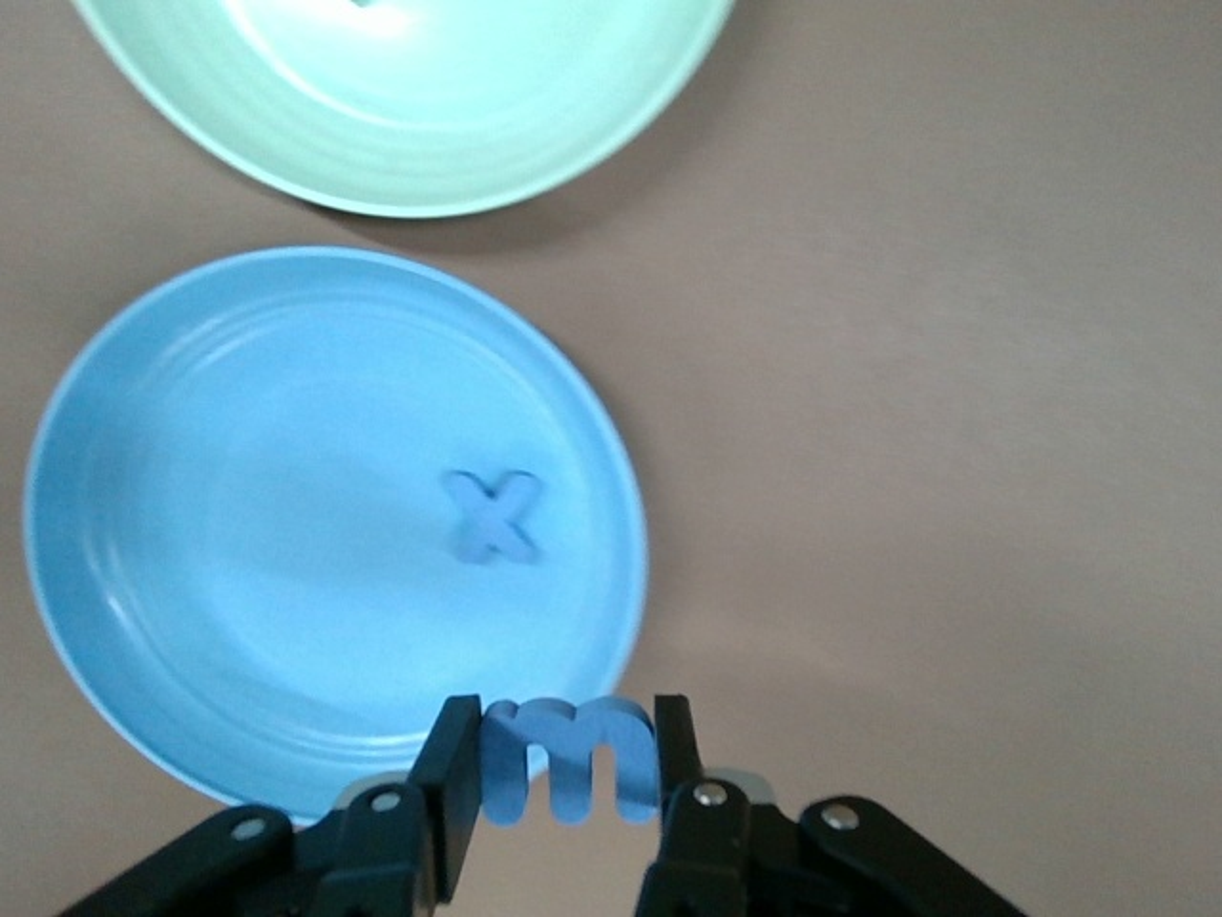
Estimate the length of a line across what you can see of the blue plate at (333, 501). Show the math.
Actual size ≈ 20.3 cm
Opposite edges: (51, 631), (597, 397)
Apparent size = √((597 − 51)² + (631 − 397)²) = 594 px
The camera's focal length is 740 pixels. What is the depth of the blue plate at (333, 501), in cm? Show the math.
Distance = focal length × actual size / apparent size = 740 × 20.3 / 594 = 25.3 cm
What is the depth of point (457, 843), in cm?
13.2
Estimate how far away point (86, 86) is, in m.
0.24
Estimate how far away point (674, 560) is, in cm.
27.5
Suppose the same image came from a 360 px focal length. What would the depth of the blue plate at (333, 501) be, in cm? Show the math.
Distance = focal length × actual size / apparent size = 360 × 20.3 / 594 = 12.3 cm
